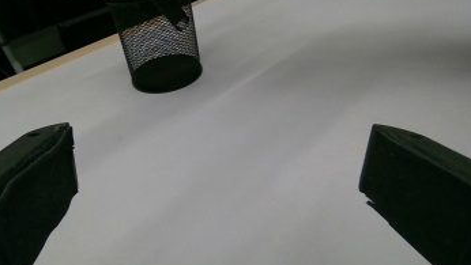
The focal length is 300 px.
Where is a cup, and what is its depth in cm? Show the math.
Pixel: (157, 34)
Opposite edges: (119, 35), (193, 25)
Apparent size = sqrt((193 - 119)^2 + (35 - 25)^2) = 75 px
Physical size ≈ 7.6 cm
Distance = focal length * physical size / apparent size = 300 * 7.6 / 75 = 30.4 cm
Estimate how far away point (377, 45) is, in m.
0.337
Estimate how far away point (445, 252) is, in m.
0.069
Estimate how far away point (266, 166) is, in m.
0.215
